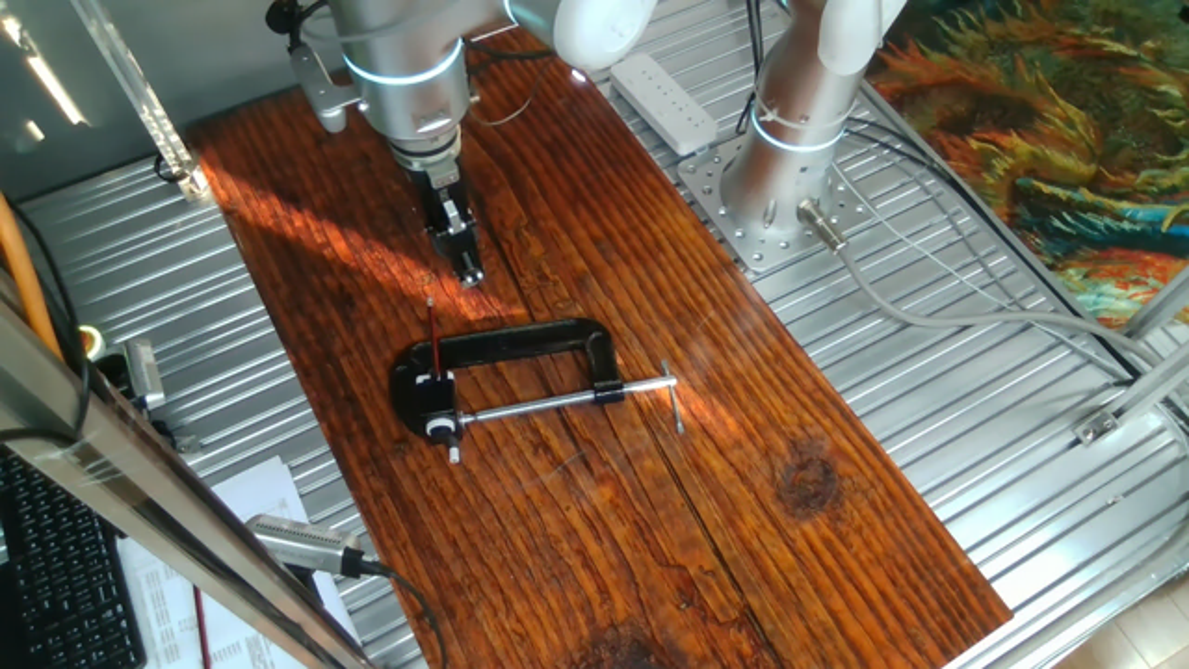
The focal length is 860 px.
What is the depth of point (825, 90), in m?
1.020
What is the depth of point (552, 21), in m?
0.649
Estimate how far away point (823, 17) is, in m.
0.921
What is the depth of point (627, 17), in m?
0.662
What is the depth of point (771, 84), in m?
1.056
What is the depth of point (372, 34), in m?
0.663
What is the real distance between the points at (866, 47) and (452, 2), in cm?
52.8
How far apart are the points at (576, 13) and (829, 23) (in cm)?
40.2
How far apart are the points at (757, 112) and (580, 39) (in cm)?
52.2
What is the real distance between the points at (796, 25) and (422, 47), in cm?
48.3
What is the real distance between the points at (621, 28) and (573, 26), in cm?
4.6
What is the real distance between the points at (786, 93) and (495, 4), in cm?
47.8
